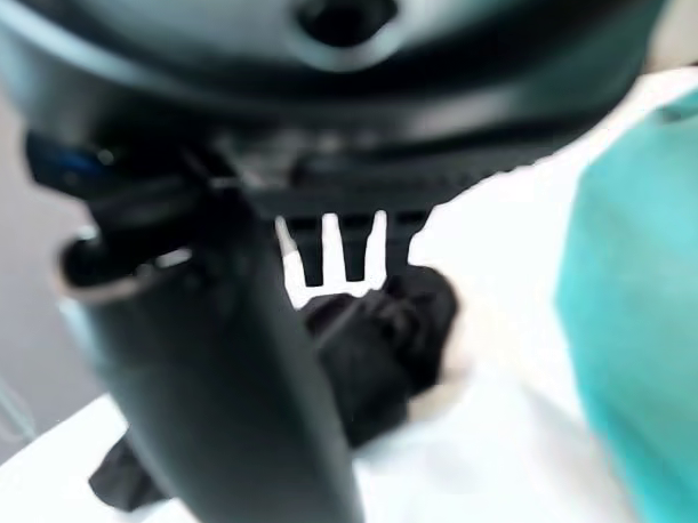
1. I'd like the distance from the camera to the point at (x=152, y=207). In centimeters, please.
5 centimeters
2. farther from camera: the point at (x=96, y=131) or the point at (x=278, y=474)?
the point at (x=278, y=474)
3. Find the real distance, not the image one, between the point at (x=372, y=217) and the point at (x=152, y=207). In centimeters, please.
10 centimeters
